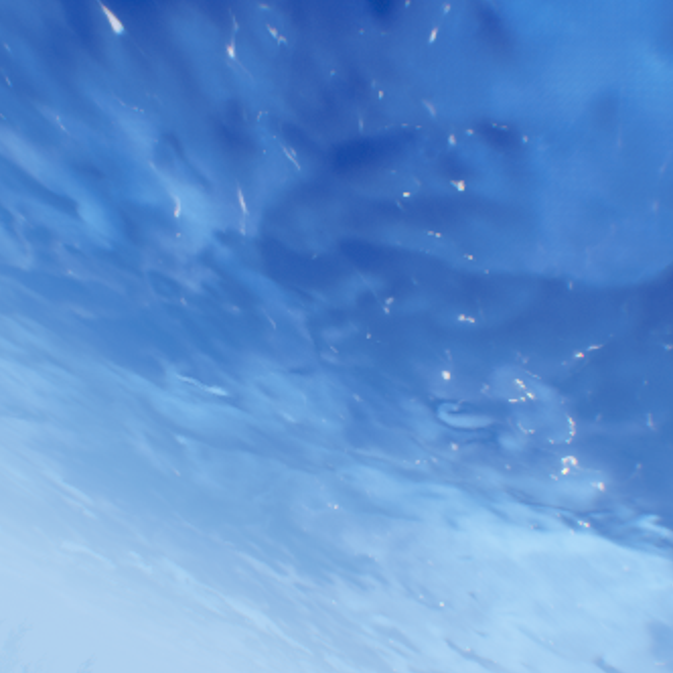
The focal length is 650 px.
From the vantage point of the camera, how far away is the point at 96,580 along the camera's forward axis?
147 ft

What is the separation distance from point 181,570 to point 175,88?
27563 millimetres

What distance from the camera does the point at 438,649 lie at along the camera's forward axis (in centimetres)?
2427

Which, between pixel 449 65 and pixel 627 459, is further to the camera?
pixel 627 459

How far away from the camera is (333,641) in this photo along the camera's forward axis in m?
30.1

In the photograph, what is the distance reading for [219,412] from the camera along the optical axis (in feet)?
52.3

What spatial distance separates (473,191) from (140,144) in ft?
16.7

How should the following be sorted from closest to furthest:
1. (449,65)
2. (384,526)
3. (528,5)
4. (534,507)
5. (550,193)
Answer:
(528,5) → (449,65) → (550,193) → (534,507) → (384,526)

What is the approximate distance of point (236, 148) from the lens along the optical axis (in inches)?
367

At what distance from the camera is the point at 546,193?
8045mm

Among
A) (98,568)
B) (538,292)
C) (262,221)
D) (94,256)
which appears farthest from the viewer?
(98,568)

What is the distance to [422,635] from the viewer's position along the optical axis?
23.7 m

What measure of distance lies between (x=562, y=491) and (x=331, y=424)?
4.88 meters

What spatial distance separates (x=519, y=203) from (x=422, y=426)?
580 cm

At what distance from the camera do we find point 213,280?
1188 cm

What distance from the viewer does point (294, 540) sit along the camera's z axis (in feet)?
69.3

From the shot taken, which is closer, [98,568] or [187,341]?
[187,341]

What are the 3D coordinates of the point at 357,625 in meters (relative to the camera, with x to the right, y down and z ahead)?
(0.83, 12.01, 26.17)

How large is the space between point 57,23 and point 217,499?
51.0ft

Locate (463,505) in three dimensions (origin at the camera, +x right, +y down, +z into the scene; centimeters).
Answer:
(285, 391, 1478)

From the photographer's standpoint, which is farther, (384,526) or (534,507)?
(384,526)

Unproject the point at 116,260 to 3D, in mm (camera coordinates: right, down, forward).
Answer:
(-4341, -1455, 12595)

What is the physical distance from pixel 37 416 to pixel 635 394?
1903cm
